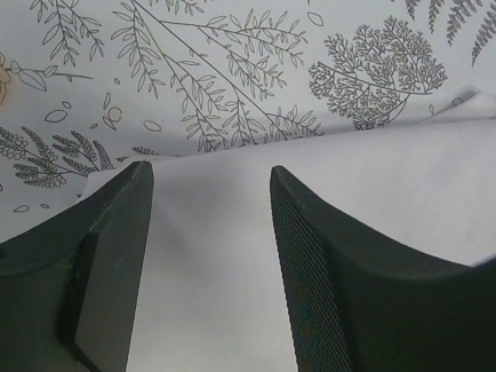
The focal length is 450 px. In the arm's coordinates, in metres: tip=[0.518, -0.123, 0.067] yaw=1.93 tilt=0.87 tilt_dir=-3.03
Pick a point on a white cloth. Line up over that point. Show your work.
White cloth: pixel (463, 191)
Going straight down, the gripper lands at: (181, 159)
Gap right in the image ≈ 0.129 m
Gap up in the image ≈ -0.017 m
Image right, in the arm's axes = (cos(yaw), sin(yaw)) = (cos(1.93), sin(1.93)) = (-0.352, 0.936)
Image up, in the arm's axes = (-sin(yaw), cos(yaw)) = (-0.936, -0.352)
Move = gap right · image right + gap up · image up = 0.129 · (-0.352, 0.936) + (-0.017) · (-0.936, -0.352) = (-0.029, 0.127) m
Target = tip + move = (0.518, -0.123) + (-0.029, 0.127) = (0.489, 0.004) m
Length of the move = √((-0.029)² + 0.127²) = 0.130 m
Lined up before moving (within 0.02 m)? 0.130 ≥ 0.02, so no
